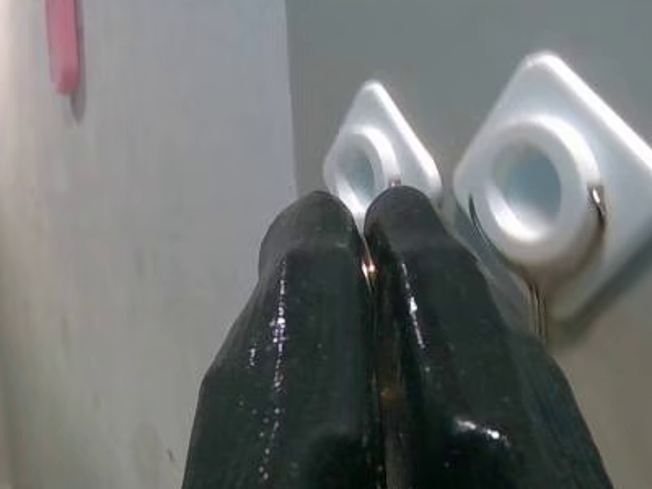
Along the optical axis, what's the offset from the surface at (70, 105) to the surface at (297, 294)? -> -51.5 centimetres
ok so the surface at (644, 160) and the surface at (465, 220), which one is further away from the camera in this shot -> the surface at (465, 220)
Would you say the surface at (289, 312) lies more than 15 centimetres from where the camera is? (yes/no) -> no
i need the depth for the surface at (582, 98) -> 11.5 centimetres
